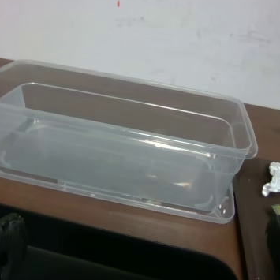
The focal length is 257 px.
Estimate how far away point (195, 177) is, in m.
0.27
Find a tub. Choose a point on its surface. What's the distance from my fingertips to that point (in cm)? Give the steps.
Where the fingertips would meet: at (144, 229), depth ≈ 9.5 cm
Tub: at (113, 146), depth ≈ 26.3 cm
Ahead = object depth − fingertip depth = 26.3 − 9.5 = 16.8 cm
Right of the fingertips ≈ -3.3 cm
Down from the fingertips ≈ -2.6 cm
Straight-line distance = √(ahead² + right² + down²) = √(16.8² + (-3.3)² + (-2.6)²) = 17.3 cm
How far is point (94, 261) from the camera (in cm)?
23.8
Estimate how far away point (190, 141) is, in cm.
24.5
